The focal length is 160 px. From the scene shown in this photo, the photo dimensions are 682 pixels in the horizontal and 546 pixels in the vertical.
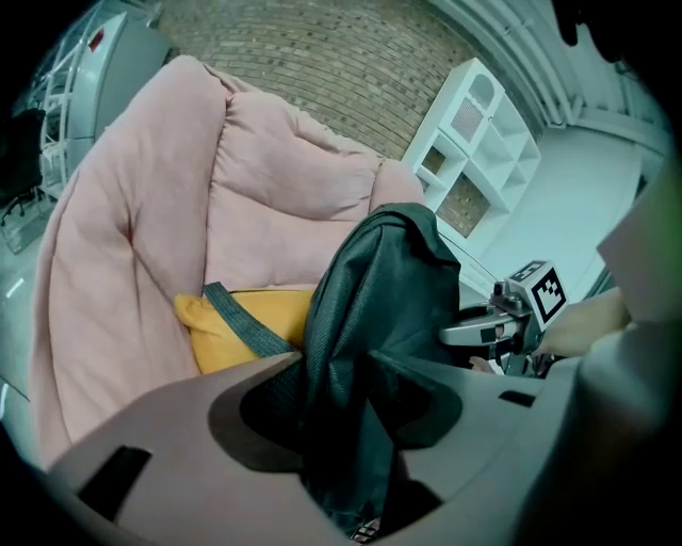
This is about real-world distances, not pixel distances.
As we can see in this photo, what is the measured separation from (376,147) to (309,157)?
997 millimetres

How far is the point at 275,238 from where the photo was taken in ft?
0.893

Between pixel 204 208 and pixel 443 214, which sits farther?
pixel 443 214

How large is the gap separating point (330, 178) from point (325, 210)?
66 mm

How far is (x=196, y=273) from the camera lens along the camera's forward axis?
0.176m

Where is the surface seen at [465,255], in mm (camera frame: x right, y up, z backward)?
(667, 93, -722)

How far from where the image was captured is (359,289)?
103mm

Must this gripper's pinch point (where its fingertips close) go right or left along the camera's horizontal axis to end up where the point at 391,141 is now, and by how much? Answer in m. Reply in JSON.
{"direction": "right", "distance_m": 0.354}

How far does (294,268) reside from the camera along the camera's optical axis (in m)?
0.304

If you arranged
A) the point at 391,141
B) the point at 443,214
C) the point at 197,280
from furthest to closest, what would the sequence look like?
1. the point at 443,214
2. the point at 391,141
3. the point at 197,280

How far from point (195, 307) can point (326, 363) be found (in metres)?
0.163

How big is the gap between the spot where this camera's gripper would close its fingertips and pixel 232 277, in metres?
0.215

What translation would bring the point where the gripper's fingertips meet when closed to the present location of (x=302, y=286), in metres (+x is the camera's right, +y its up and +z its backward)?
(-0.085, 0.026, -0.216)

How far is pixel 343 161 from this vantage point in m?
0.294

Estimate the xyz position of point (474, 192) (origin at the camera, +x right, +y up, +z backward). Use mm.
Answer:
(1212, 722, -1095)

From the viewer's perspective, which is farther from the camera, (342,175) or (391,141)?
(391,141)

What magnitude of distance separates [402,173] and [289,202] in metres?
0.333

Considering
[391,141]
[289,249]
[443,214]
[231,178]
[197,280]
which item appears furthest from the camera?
[443,214]

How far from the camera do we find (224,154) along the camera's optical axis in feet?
0.598

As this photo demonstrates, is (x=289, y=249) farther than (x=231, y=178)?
Yes

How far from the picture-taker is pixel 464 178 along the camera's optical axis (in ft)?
3.394

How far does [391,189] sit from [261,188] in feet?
1.051

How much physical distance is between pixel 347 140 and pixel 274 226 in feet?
0.842

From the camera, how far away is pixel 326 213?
0.333 metres

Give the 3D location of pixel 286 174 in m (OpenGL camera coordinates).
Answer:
(-0.091, 0.169, -0.241)

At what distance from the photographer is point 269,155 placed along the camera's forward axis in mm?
211
